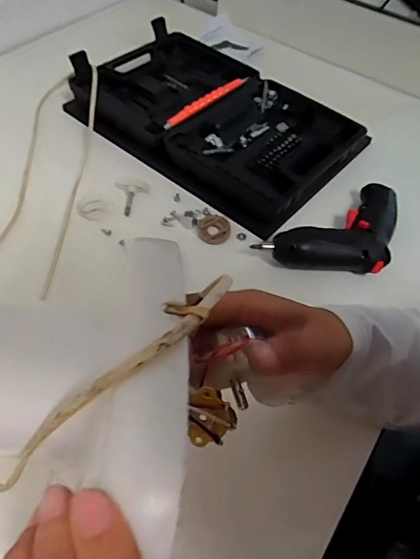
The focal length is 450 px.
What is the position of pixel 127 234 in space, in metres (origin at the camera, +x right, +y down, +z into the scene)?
(-0.087, -0.048, 0.473)

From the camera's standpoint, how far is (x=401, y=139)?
63.2cm

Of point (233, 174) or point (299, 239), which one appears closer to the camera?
point (299, 239)

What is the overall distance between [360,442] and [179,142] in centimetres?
37.3

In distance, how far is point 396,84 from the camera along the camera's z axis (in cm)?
71.6

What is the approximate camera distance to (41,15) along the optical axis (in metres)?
0.713

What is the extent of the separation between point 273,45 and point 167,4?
20.6 centimetres

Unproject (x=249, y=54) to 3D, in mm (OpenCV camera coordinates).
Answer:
(65, -368, 733)

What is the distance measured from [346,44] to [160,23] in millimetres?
287

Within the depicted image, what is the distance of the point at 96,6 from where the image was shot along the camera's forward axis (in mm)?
811

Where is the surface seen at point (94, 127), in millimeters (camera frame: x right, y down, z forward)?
(-149, -195, 578)

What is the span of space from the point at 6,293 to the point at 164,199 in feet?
0.650

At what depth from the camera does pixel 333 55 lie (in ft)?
2.365

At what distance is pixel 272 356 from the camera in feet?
0.679

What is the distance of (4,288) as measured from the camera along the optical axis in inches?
17.13

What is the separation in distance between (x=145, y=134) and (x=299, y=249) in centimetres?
23.9

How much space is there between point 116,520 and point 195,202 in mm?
426

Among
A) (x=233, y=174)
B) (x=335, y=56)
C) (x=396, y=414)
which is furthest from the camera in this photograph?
(x=335, y=56)

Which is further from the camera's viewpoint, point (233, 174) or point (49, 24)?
point (49, 24)

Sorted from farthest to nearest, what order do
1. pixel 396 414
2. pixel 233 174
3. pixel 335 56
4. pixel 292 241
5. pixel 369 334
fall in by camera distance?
1. pixel 335 56
2. pixel 233 174
3. pixel 292 241
4. pixel 396 414
5. pixel 369 334

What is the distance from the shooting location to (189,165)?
51.4 centimetres

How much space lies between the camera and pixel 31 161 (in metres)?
0.529

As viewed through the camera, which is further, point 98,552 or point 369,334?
point 369,334
